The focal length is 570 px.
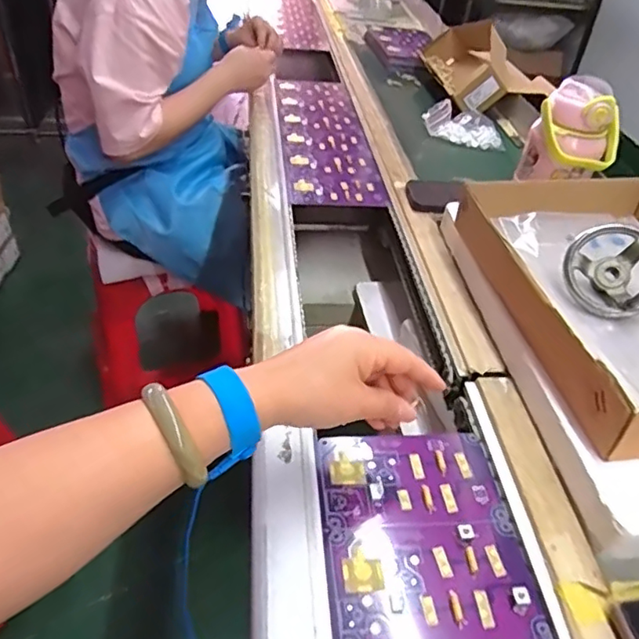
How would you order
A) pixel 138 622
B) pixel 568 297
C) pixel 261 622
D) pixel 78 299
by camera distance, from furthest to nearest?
pixel 78 299
pixel 138 622
pixel 568 297
pixel 261 622

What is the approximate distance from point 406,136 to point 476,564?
0.794m

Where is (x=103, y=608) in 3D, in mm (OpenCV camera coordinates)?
(-398, 533, 1056)

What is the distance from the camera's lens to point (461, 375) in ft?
1.784

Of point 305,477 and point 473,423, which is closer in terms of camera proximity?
point 305,477

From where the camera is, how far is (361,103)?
41.78 inches

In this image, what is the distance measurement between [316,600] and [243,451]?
0.108m

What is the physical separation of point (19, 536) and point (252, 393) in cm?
14.5

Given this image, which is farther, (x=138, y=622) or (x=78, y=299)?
(x=78, y=299)

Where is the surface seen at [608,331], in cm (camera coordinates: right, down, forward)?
(28.6, 1.2, 56.0)

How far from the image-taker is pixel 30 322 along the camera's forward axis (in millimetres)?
1814

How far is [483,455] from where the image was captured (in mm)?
478

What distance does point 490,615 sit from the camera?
14.74 inches

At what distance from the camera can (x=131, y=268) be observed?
3.860 ft

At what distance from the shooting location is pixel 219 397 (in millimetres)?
365

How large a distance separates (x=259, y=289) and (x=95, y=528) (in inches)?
12.99

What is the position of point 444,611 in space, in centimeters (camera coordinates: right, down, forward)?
(8.3, 19.4, 37.5)

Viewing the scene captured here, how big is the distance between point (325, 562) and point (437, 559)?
8.1cm

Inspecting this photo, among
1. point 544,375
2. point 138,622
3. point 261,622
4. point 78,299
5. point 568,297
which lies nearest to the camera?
point 261,622

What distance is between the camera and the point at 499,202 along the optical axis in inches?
26.14

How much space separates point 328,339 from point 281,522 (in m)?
0.135

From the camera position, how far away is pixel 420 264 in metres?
0.681
